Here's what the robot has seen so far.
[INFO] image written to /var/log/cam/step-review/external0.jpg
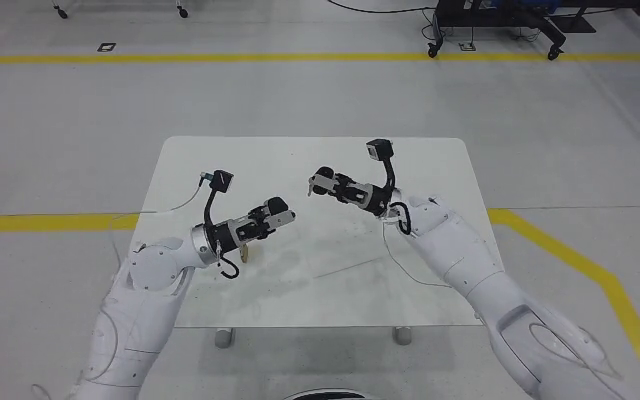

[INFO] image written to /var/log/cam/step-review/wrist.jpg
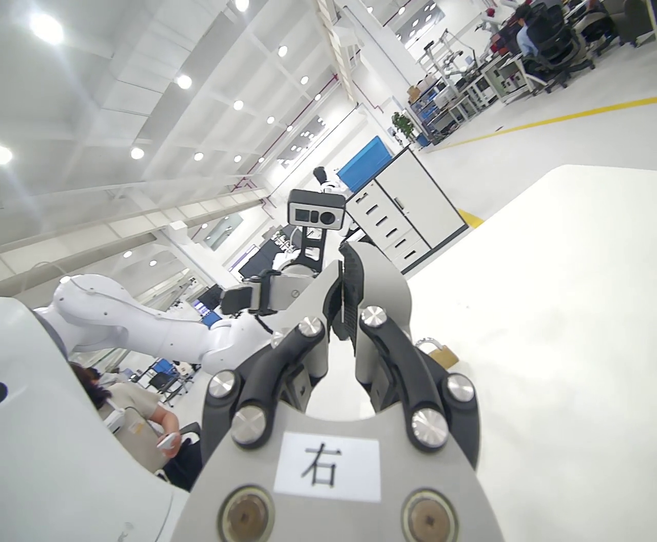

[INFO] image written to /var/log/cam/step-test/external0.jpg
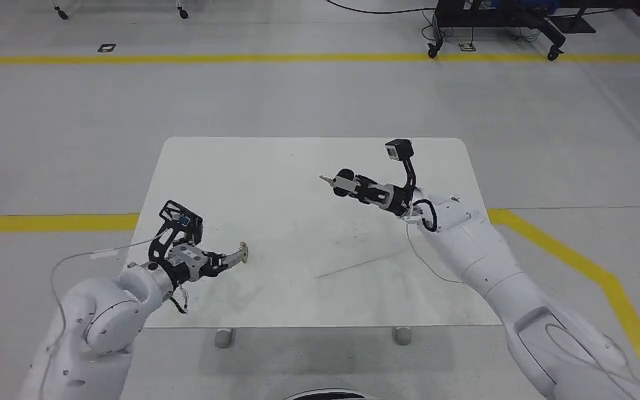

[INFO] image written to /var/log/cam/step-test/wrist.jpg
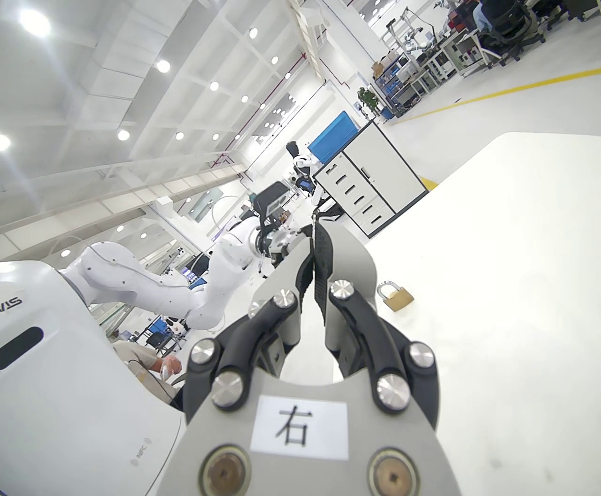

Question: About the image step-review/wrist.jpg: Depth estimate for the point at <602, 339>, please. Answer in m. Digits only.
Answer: 0.23

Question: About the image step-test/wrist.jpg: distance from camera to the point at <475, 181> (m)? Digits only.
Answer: 0.48

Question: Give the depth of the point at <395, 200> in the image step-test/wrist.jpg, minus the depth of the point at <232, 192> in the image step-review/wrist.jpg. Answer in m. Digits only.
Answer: -3.77

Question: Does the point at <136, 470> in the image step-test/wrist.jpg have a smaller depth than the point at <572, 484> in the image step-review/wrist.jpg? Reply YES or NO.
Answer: NO

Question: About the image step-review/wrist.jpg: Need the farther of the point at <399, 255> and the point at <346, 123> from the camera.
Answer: point at <346, 123>

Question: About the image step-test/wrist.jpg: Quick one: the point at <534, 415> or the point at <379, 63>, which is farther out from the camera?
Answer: point at <379, 63>

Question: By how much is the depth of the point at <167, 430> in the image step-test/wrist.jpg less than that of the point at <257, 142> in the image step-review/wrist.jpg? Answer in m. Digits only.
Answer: 5.14

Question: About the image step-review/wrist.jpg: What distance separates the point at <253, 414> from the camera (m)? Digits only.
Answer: 0.06

